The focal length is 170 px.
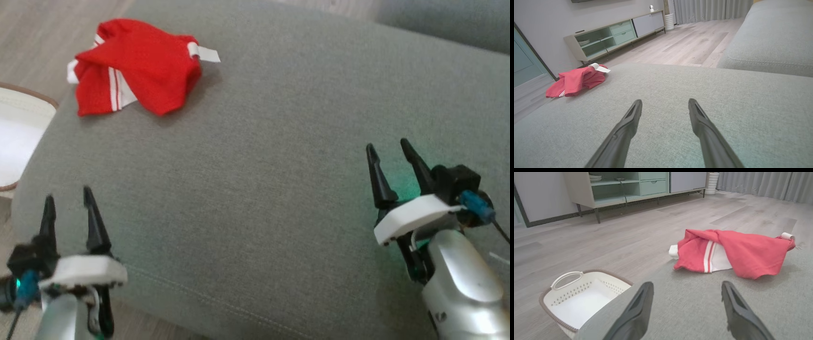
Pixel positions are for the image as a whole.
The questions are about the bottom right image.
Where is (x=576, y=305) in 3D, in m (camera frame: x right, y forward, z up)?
(-0.339, 0.702, -0.196)

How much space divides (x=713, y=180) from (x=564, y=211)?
239.2cm

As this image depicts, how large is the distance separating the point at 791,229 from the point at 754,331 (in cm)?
200.0

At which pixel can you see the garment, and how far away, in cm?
[735,253], 28.1 cm

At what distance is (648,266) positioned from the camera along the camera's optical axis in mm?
1051

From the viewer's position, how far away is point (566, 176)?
5.608 ft

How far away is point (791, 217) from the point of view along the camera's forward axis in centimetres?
197.3

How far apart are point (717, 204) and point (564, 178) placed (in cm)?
186.8

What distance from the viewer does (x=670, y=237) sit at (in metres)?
1.420

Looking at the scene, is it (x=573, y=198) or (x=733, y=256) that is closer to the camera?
(x=733, y=256)

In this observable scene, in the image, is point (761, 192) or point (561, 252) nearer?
point (561, 252)

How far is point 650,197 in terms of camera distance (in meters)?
2.043

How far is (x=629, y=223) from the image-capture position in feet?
5.686

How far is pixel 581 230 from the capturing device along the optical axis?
1593 mm

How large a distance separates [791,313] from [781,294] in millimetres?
39

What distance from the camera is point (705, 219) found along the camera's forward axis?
6.062 ft

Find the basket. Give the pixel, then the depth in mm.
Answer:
(581, 298), 737 mm

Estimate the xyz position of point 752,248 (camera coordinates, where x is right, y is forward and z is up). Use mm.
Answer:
(152, 277, 14)

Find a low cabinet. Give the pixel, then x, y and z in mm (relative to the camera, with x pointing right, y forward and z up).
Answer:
[637,179], at (-257, 1906, 787)

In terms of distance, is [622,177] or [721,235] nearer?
[721,235]
